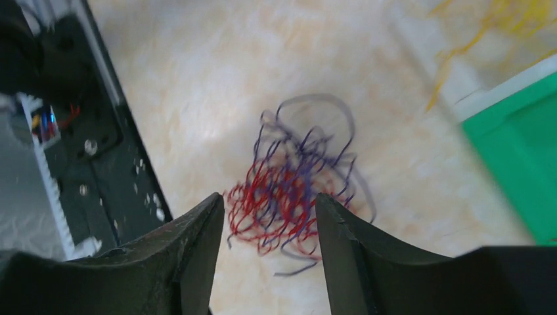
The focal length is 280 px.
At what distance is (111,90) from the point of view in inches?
13.59

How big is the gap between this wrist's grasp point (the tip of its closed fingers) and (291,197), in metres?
0.132

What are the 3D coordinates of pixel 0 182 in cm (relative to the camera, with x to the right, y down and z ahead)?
(-35.1, 2.9, 35.4)

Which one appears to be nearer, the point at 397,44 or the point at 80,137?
the point at 397,44

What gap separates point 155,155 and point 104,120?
3.05 inches

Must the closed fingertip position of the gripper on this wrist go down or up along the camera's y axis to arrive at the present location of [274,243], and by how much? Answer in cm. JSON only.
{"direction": "down", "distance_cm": 6.2}

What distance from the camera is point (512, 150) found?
0.686 ft

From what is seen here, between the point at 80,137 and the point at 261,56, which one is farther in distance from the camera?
the point at 80,137

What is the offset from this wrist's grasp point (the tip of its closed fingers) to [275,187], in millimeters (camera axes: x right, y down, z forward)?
(1, 7, 135)

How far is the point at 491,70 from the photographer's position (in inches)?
10.01

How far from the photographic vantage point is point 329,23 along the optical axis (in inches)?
11.80

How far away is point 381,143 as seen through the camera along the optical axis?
0.890ft

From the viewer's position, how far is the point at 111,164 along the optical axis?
0.329 m

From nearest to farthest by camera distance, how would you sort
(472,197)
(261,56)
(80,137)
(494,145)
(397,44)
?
1. (494,145)
2. (472,197)
3. (397,44)
4. (261,56)
5. (80,137)

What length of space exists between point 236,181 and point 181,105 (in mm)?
111

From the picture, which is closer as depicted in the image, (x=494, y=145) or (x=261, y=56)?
(x=494, y=145)

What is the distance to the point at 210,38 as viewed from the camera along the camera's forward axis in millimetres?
328

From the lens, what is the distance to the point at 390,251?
2.95 inches

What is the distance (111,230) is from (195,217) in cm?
26.2

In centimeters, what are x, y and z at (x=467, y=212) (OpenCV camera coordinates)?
(16.7, 4.7, 24.7)

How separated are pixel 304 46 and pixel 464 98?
6.31 inches

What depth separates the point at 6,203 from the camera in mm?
348

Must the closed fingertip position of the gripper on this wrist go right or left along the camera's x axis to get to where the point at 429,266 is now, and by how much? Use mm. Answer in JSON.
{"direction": "right", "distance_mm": 27}

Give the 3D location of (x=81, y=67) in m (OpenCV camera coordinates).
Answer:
(-0.240, -0.112, 0.343)

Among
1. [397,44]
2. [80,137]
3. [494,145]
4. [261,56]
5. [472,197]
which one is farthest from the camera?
[80,137]

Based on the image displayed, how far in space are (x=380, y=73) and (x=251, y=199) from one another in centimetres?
18.0
